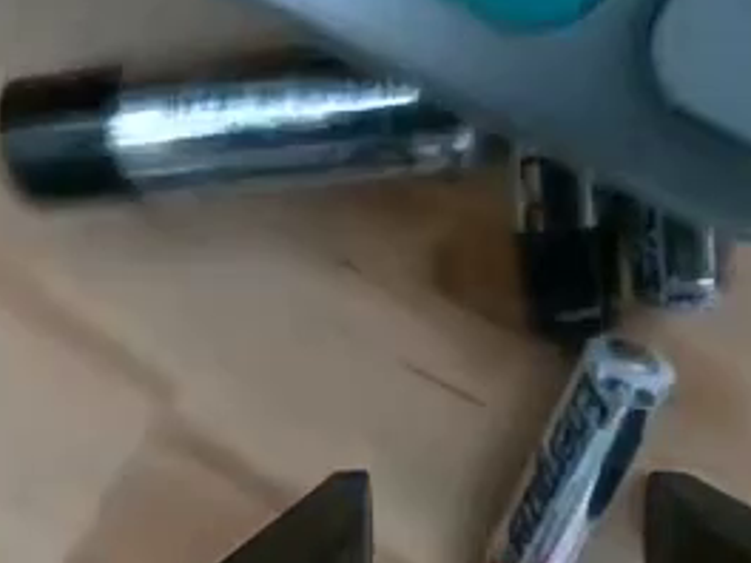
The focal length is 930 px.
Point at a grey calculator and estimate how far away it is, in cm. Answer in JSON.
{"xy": [650, 9], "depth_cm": 6.2}
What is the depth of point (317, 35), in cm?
6.8
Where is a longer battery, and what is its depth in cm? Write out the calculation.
Position in the image: (231, 132)
Opposite edges: (236, 52), (247, 179)
Apparent span = √((247 − 236)² + (179 − 52)²) = 127 px
True span ≈ 1.2 cm
Distance from the camera = focal length × true span ÷ apparent span = 930 × 1.2 ÷ 127 = 8.8 cm
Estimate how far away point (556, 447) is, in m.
0.100
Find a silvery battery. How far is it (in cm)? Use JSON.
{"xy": [558, 499], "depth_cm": 10.1}
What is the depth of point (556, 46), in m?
0.065
